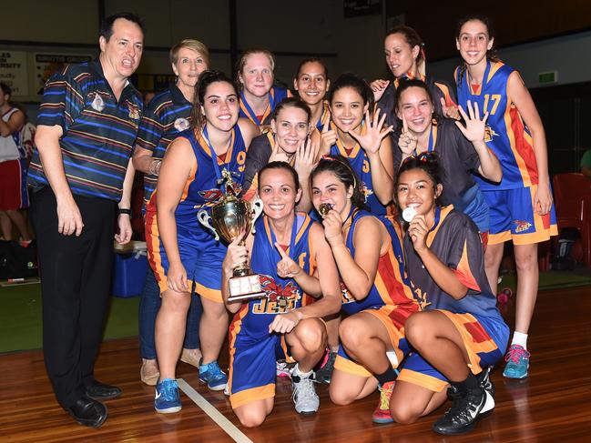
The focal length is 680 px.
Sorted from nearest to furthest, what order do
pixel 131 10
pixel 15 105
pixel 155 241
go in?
pixel 155 241
pixel 15 105
pixel 131 10

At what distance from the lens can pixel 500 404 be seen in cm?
313

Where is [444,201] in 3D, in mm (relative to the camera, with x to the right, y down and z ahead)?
(737, -99, 3348)

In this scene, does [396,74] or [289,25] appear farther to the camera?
[289,25]

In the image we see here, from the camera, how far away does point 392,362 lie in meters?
3.03

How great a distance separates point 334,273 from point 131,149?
1.08 meters

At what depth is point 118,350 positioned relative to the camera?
4.27 m

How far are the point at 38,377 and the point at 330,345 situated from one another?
1621 mm

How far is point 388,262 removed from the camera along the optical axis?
316 cm

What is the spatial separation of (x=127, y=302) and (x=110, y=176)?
295cm

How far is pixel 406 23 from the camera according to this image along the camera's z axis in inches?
483

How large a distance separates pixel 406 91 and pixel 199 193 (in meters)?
1.12

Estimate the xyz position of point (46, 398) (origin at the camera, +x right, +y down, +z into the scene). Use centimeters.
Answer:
(-124, 89, 339)

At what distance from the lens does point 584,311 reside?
4.90 m

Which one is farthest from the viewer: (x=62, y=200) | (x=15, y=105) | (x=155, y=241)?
(x=15, y=105)

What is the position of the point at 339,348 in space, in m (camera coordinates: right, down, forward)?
(0.23, 0.67, 3.55)

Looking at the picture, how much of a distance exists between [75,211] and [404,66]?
195 cm

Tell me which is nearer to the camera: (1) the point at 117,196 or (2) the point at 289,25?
(1) the point at 117,196

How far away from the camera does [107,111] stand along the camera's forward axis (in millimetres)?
2959

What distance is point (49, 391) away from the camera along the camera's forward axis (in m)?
3.52

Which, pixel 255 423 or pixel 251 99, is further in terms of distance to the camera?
pixel 251 99

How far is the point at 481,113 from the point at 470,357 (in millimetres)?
1358

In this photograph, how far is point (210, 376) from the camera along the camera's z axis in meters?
3.48
